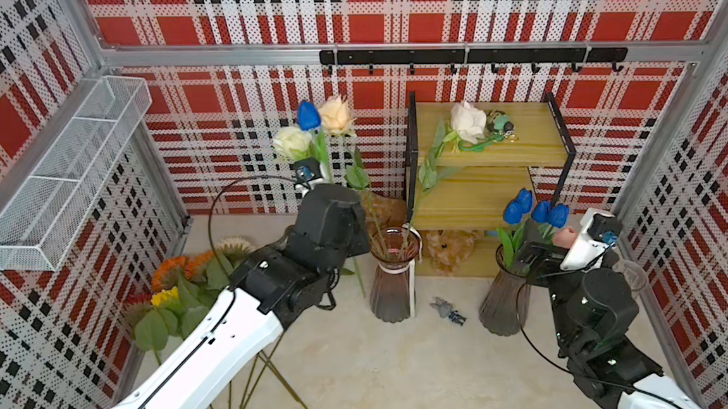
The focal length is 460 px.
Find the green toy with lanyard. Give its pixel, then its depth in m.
(499, 128), 0.895 m
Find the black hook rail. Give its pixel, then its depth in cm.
(577, 56), 90.8 cm
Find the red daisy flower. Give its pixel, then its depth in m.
(134, 306), 1.008 m
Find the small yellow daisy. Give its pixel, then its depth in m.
(154, 301), 1.008 m
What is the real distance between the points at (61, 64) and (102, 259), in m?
0.37
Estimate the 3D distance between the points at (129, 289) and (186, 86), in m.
0.47
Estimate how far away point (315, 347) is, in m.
0.99
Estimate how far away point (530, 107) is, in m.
1.02
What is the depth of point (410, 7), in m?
0.86
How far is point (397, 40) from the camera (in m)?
0.92
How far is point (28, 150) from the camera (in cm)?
74.6
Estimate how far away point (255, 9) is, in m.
0.86
